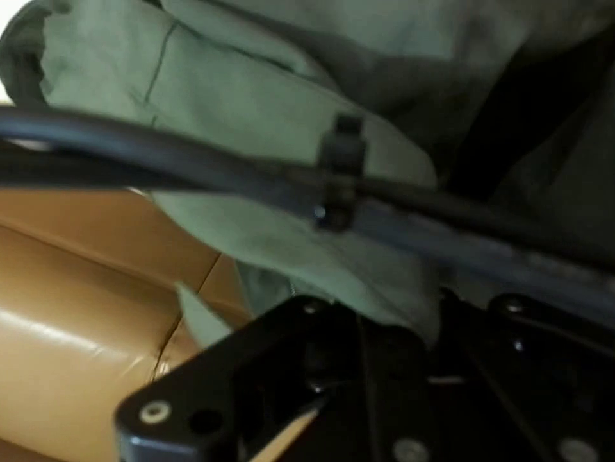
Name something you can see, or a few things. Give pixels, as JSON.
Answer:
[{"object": "cloth", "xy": [270, 108]}]

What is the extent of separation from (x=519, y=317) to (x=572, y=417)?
0.042 meters

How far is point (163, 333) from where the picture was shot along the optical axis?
748mm

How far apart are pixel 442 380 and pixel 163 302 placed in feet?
2.449

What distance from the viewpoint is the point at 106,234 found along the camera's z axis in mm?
869

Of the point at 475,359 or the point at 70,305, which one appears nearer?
the point at 475,359

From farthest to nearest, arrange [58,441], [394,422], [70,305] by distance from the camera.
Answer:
[58,441]
[70,305]
[394,422]

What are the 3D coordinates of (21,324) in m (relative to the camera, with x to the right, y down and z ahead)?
(-0.453, 0.148, 0.736)

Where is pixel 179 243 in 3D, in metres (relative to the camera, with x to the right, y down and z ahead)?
(-0.247, 0.024, 0.897)

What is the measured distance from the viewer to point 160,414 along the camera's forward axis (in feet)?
0.277

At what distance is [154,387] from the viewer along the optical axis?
91mm

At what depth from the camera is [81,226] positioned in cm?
86.7

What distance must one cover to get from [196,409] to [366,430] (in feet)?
0.102

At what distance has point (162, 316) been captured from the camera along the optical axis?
0.767m

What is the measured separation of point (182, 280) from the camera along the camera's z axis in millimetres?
833

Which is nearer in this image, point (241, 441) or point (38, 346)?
point (241, 441)

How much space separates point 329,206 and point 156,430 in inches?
2.03

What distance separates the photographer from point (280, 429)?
0.111 m
